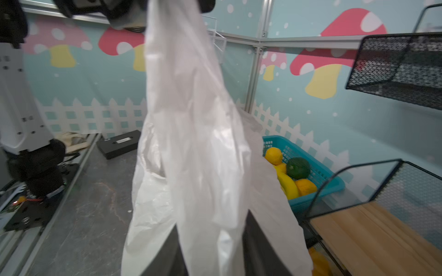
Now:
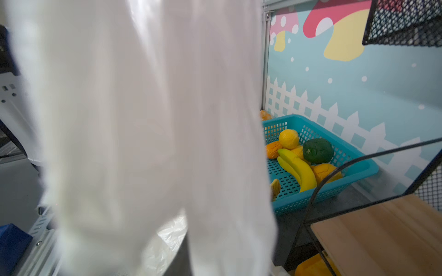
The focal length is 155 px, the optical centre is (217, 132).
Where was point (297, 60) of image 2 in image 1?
[282, 91]
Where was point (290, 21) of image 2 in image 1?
[280, 58]
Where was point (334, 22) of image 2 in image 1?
[315, 68]
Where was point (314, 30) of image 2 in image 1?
[299, 70]
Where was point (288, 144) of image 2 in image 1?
[274, 160]
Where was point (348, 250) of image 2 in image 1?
[340, 238]
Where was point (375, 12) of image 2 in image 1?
[354, 69]
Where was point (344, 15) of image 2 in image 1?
[323, 64]
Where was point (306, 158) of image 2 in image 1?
[288, 173]
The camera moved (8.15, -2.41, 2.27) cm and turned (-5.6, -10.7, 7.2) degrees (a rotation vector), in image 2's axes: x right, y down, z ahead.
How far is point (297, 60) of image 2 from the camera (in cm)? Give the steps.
Match in image 1: (282, 91)
Lens distortion: small, but non-square pixels can throw off triangulation
Depth by eye: about 56.3 cm
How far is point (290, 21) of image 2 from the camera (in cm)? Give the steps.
Match in image 1: (280, 58)
Lens distortion: small, but non-square pixels can throw off triangulation
Depth by eye: about 55.5 cm
